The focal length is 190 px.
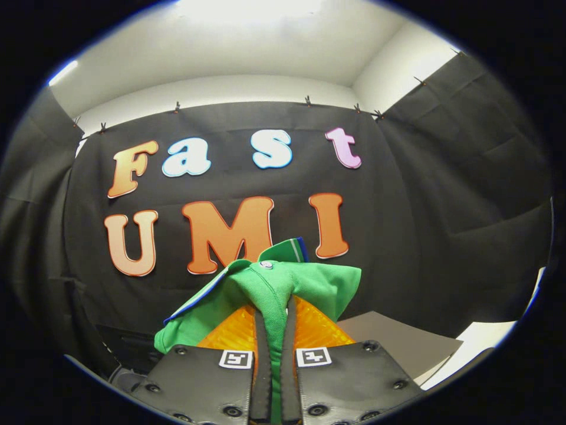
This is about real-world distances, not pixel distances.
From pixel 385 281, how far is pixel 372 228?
0.319 m

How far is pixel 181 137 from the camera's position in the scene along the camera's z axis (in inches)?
32.40

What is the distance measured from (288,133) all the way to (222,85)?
93.5 cm

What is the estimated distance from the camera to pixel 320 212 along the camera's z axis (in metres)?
0.819

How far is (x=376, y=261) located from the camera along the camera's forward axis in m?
0.801

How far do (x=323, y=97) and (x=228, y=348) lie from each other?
5.993 feet

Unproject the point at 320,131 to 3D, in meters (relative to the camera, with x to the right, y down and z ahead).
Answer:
(0.211, -0.515, 0.951)

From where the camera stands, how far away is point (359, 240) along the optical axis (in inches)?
32.15

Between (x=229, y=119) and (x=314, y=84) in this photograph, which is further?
(x=314, y=84)

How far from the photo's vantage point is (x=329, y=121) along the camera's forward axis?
98.8 centimetres

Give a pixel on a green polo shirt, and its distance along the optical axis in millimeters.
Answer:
(270, 283), 127 millimeters

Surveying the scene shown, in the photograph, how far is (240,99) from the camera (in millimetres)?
1154

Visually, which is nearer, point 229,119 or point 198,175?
point 198,175

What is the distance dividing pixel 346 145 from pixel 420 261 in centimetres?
86.3

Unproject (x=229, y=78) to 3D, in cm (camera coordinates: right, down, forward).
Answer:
(-45.8, -138.7, 122.2)

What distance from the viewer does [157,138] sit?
0.795 m

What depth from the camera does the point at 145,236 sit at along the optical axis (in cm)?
65.3

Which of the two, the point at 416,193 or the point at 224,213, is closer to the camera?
the point at 224,213
